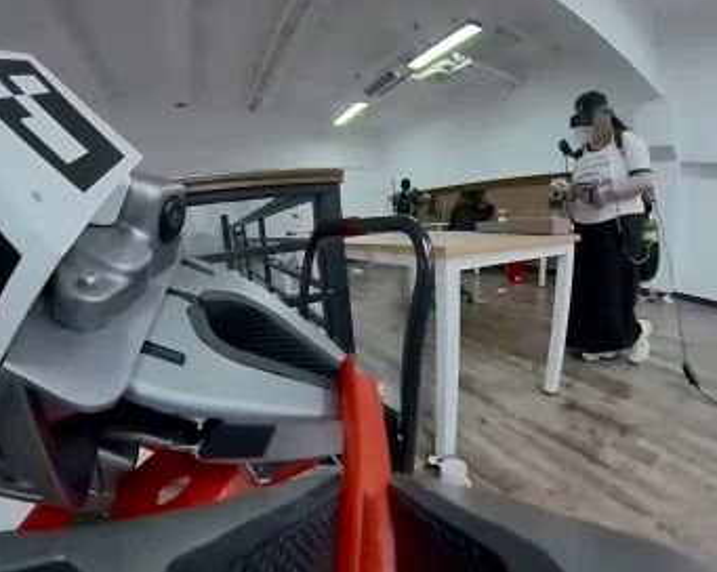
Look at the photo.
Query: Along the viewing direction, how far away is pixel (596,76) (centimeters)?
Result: ~296.7cm
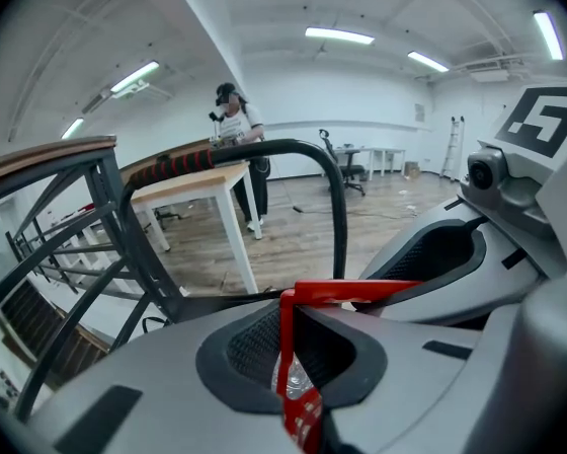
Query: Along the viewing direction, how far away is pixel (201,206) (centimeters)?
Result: ~293.9cm
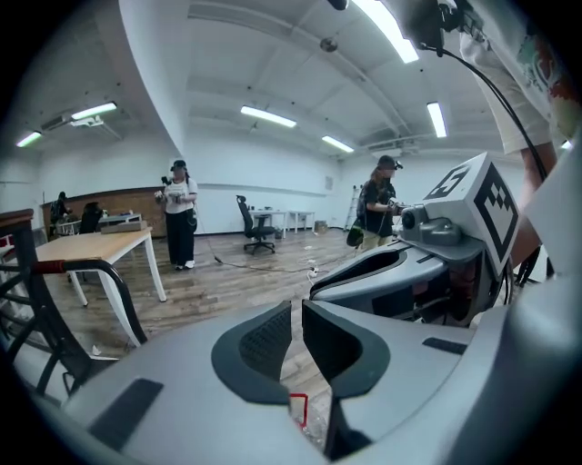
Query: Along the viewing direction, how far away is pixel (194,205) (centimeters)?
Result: ~173.5cm
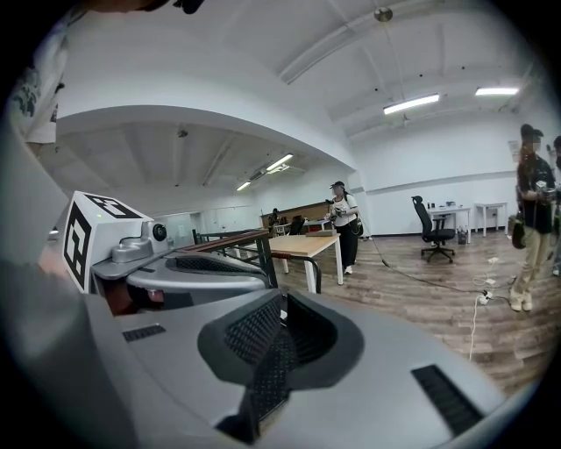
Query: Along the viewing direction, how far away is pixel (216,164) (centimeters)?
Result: ~425.7cm
